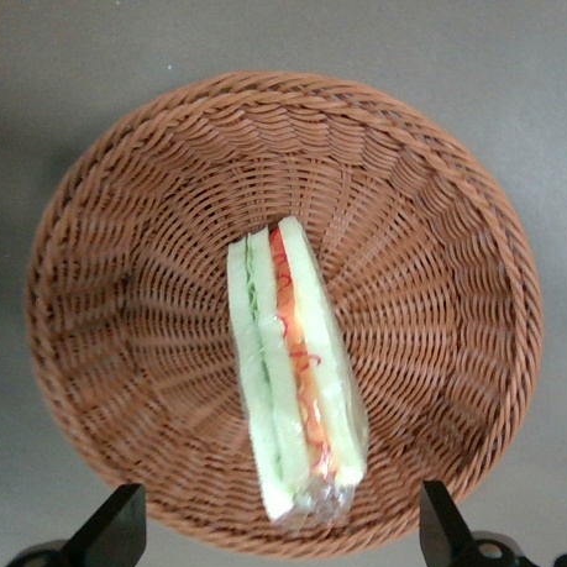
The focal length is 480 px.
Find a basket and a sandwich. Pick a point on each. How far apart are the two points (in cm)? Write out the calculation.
Basket: at (446, 246), depth ≈ 29.5 cm
Sandwich: at (290, 383), depth ≈ 22.9 cm
Gap in the image plane ≈ 11.4 cm
Depth gap = 29.5 - 22.9 = 6.6 cm
Distance = √(gap in the image plane² + depth gap²) = √(11.4² + 6.6²) = 13.2 cm
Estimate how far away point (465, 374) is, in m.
0.31
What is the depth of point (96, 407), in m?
0.30
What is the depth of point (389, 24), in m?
0.27
